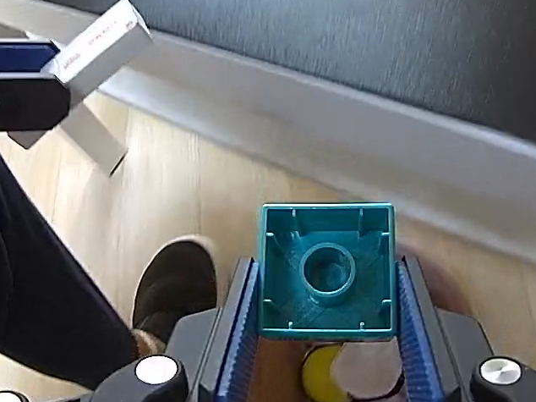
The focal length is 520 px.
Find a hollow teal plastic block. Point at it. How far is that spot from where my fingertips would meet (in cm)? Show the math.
Where the fingertips would meet: at (328, 289), depth ≈ 12.9 cm
Hollow teal plastic block: at (325, 260), depth ≈ 12.1 cm
Forward = object depth − fingertip depth = 12.1 − 12.9 = -0.8 cm
Right of the fingertips ≈ -0.1 cm
Down from the fingertips ≈ -1.0 cm
Distance = √(forward² + right² + down²) = √((-0.8)² + (-0.1)² + (-1.0)²) = 1.3 cm
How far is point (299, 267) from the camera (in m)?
0.12
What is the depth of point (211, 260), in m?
0.64
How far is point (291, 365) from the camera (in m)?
0.54
